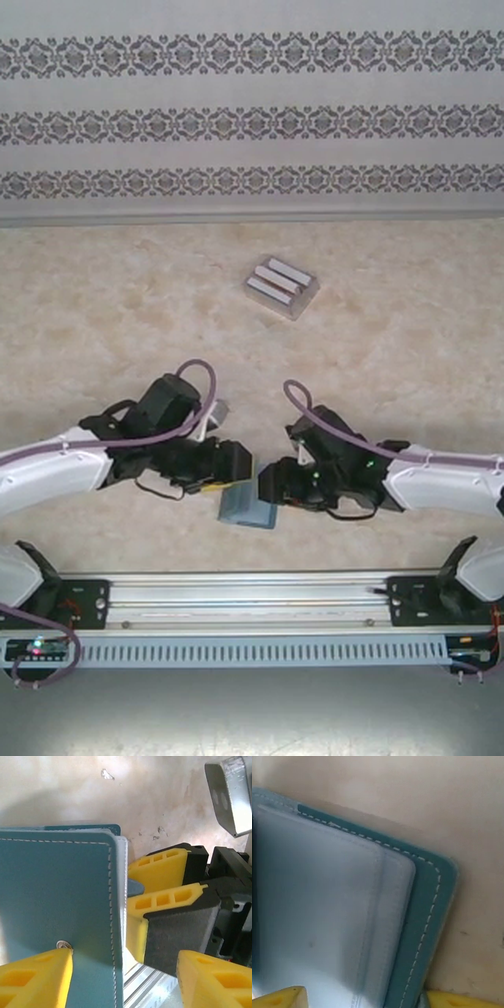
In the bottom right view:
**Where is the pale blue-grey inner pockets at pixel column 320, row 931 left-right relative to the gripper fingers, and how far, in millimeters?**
Left: 16 mm

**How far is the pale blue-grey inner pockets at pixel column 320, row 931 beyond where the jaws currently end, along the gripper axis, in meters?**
0.018 m

